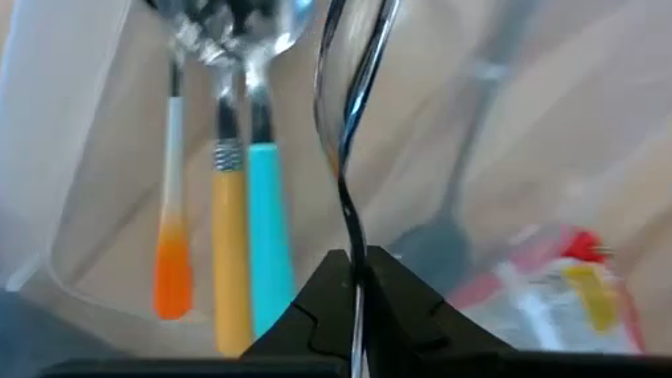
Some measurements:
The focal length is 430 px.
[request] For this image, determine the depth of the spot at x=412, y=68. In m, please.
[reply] 0.17 m.
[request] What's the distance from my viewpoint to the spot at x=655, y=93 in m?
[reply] 0.19 m.
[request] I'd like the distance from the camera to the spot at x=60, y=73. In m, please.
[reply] 0.15 m.
